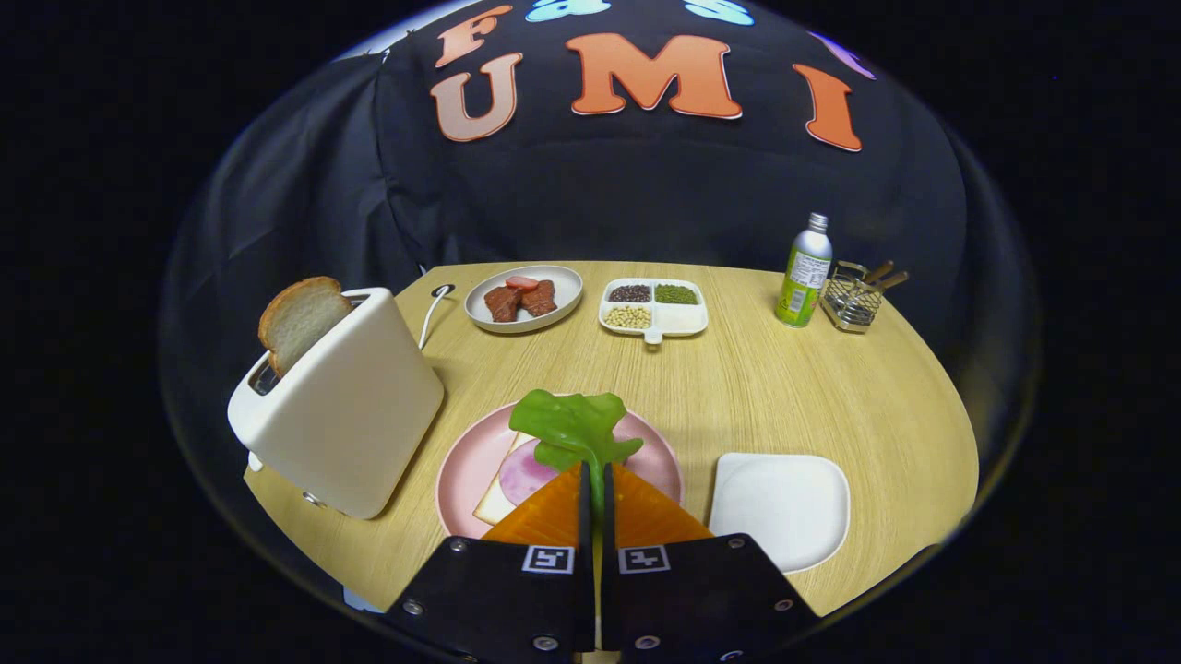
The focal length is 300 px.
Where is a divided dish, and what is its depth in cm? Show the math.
Pixel: (653, 306)
Opposite edges: (599, 311), (708, 311)
Apparent span = 708 - 599 = 109 px
Physical span ≈ 16.0 cm
Depth = focal length × physical span / apparent span = 300 × 16.0 / 109 = 44.0 cm
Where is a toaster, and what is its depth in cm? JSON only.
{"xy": [345, 407], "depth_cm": 16.8}
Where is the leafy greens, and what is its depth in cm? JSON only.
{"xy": [574, 425], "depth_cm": 15.9}
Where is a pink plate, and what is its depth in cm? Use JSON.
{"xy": [459, 475], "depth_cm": 21.1}
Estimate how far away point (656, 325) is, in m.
0.399
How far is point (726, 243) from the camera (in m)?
0.616
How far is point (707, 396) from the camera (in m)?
0.305
